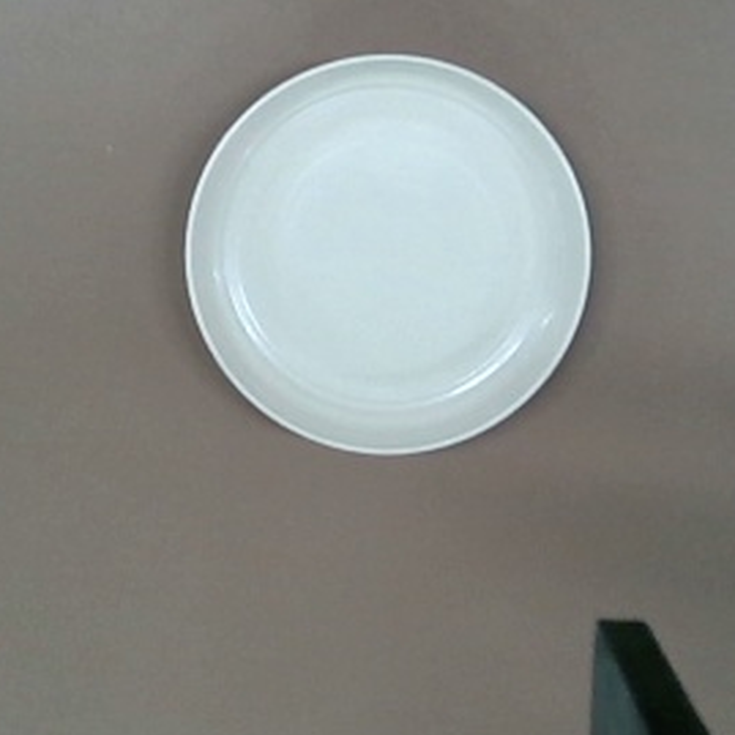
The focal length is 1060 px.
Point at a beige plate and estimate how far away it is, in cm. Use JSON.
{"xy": [389, 252], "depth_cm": 53.9}
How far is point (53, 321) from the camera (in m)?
0.554
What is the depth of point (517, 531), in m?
0.562
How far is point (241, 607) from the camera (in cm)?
57.3
